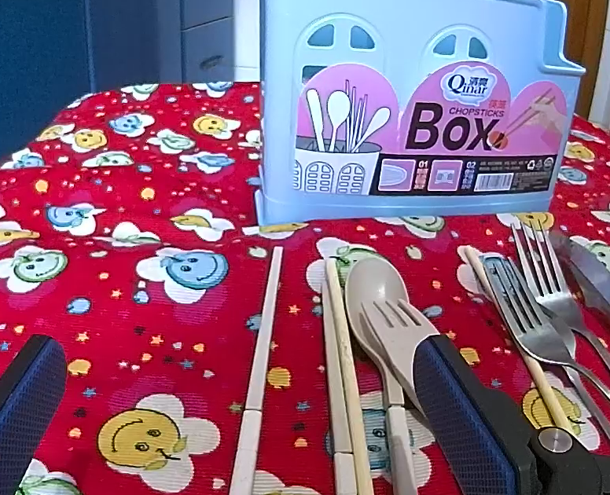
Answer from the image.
- I'd like the distance from the camera to the point at (380, 53). [centimeters] Roughly is fine. Format: JSON
- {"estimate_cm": 21}
- depth of the point at (64, 371)
[centimeters] Roughly is fine. Format: JSON
- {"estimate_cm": 10}
- does the point at (284, 493) sit further than 6.5 centimeters away from the lens
Format: JSON
- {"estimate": true}
- Range to the point at (14, 134) in centimeters? Roughly is fine. Format: JSON
- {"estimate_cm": 59}
- Out of the point at (131, 436) and the point at (265, 41), which one is the farther away? Format: JSON
- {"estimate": "point at (265, 41)"}
- What depth would a depth sensor at the camera report for the point at (390, 19) in centimeters? Roughly is fine. Format: JSON
- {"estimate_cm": 21}
